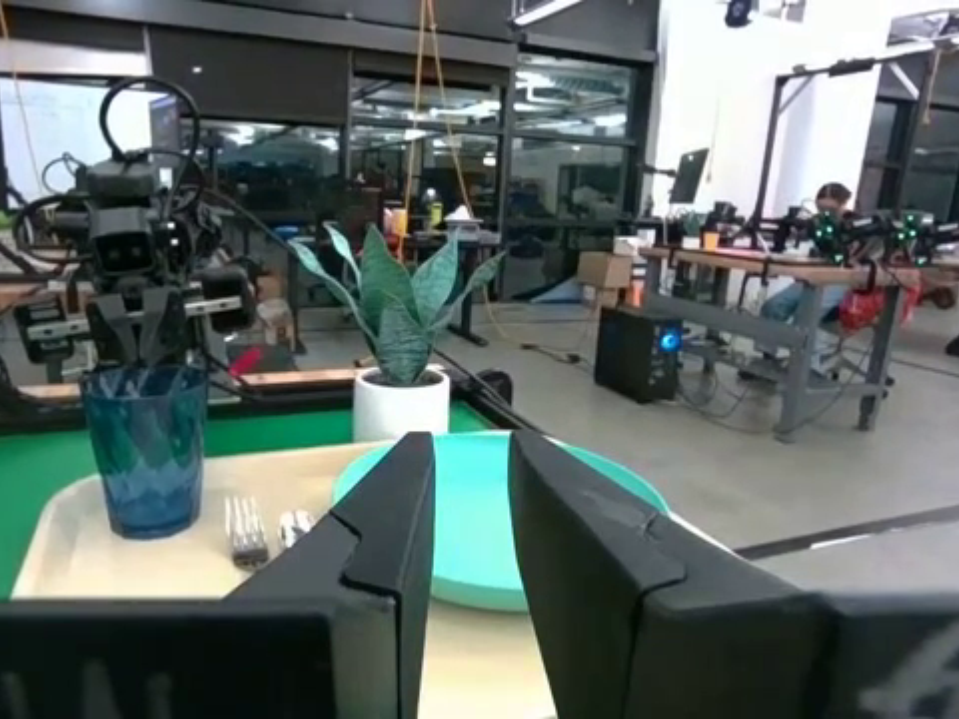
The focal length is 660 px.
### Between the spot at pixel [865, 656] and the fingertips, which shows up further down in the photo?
The spot at pixel [865, 656]

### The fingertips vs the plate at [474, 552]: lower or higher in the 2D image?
Higher

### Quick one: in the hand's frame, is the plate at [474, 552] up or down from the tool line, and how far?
Down: 9.5 in

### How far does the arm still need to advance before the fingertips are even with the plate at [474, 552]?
Roughly 11.7 in

